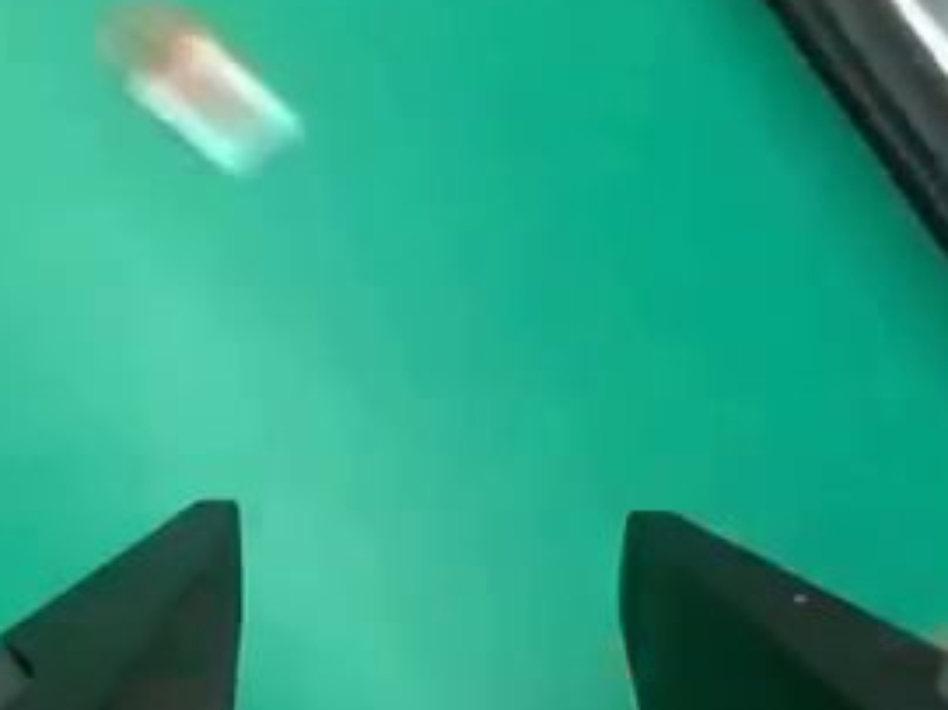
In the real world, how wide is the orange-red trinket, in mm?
23

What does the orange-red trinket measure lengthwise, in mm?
50

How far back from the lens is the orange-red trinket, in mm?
279

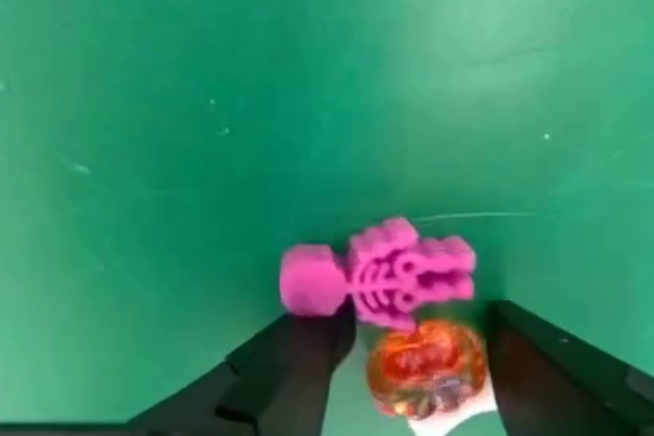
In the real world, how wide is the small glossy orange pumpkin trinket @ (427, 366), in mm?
22

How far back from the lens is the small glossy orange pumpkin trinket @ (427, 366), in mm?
93

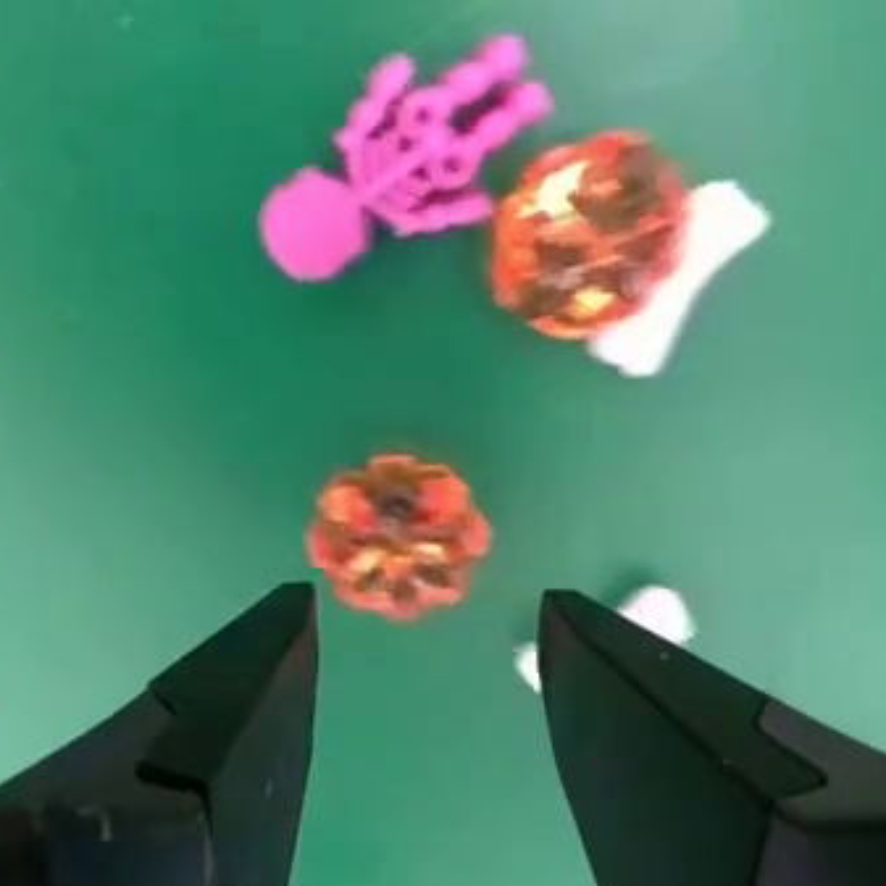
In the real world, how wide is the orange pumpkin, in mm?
22

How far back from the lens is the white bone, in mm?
95

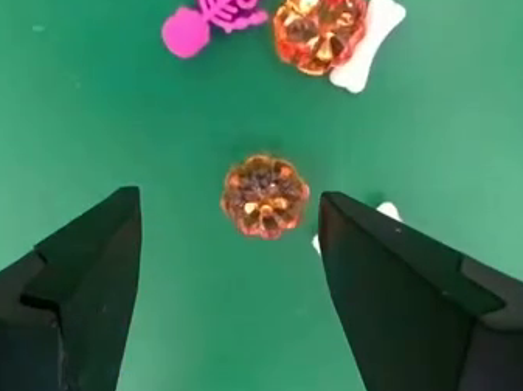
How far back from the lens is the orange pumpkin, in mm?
121

